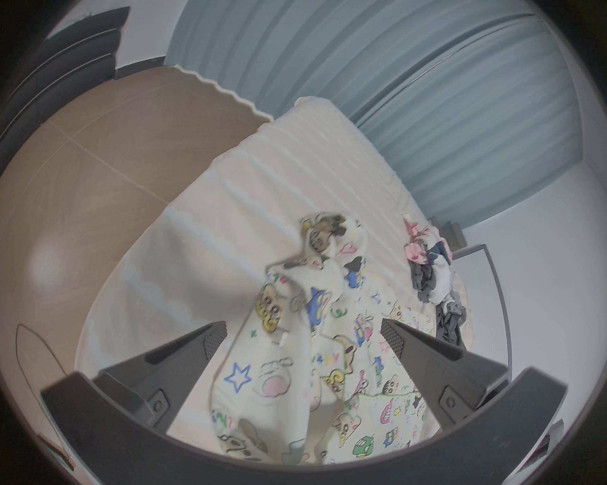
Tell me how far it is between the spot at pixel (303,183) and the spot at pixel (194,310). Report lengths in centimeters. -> about 25.6 centimetres
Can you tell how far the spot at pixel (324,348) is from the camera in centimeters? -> about 17.0 centimetres
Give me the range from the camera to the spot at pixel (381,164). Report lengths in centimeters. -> about 79.2 centimetres
